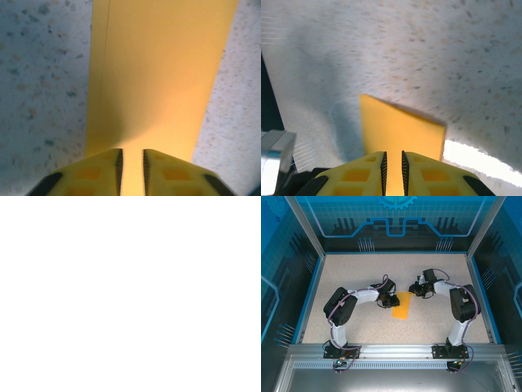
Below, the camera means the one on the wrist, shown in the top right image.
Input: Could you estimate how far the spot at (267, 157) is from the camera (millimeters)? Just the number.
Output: 131
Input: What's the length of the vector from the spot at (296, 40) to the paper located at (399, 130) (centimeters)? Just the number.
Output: 24.3
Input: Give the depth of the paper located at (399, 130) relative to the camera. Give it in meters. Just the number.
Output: 0.141
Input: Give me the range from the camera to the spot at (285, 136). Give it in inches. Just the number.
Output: 6.1
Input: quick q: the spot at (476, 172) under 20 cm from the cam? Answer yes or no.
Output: yes
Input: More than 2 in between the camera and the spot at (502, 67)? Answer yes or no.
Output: yes
